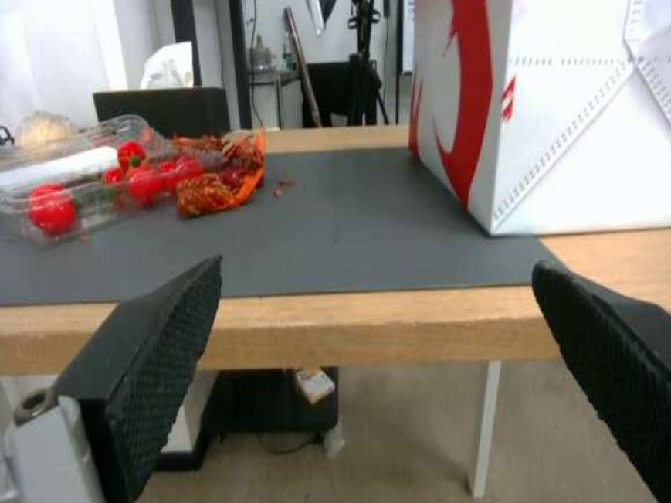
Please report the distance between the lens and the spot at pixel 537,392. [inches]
50.8
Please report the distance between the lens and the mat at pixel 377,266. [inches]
10.2
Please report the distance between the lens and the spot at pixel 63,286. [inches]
10.4
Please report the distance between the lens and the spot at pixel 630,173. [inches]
10.8
